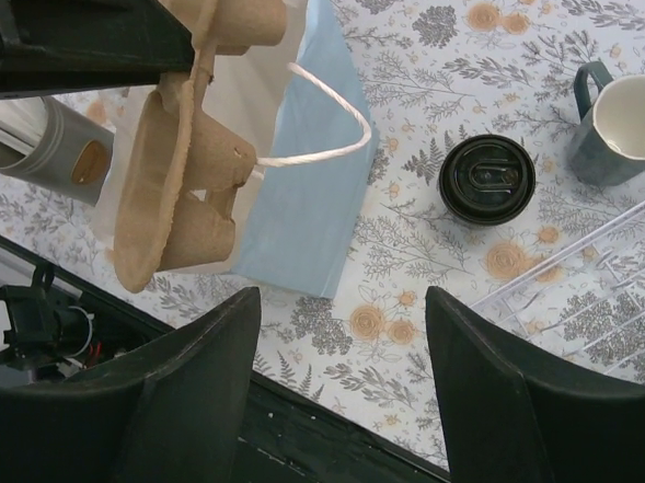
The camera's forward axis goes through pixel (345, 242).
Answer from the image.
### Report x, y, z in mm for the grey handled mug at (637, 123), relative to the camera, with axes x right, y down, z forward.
(272, -111, 396)

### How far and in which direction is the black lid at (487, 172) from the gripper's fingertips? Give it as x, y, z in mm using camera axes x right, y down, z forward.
(135, -85, 254)

